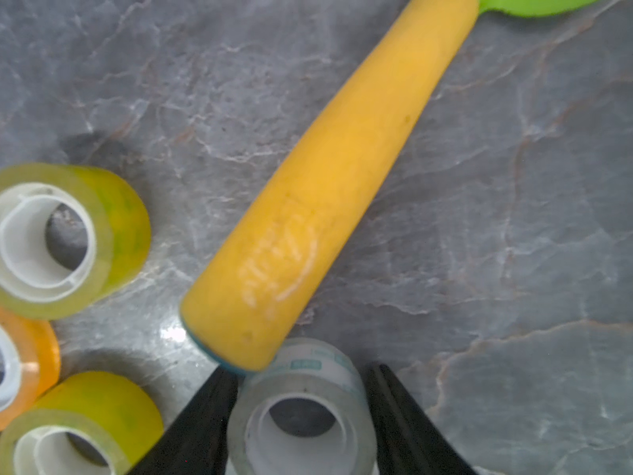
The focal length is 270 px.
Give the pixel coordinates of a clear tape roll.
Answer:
[350,394]

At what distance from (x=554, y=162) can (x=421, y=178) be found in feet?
0.137

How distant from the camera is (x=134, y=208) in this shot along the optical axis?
0.083 meters

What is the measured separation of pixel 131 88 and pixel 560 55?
13.6 cm

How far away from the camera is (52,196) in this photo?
75 millimetres

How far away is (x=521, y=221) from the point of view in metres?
0.093

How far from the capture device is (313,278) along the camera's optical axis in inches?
2.40

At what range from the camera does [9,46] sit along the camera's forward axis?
0.267ft

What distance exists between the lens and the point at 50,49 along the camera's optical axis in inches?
3.22

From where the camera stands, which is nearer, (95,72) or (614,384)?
(95,72)

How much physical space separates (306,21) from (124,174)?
0.077 m

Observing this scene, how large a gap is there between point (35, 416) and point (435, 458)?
12.3cm

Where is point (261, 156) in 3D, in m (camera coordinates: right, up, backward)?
(-0.019, 0.026, -0.088)

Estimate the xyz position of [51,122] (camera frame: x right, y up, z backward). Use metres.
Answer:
(-0.092, 0.037, -0.085)

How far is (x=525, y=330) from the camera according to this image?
9.9cm

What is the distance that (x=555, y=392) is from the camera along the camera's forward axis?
10.4 cm
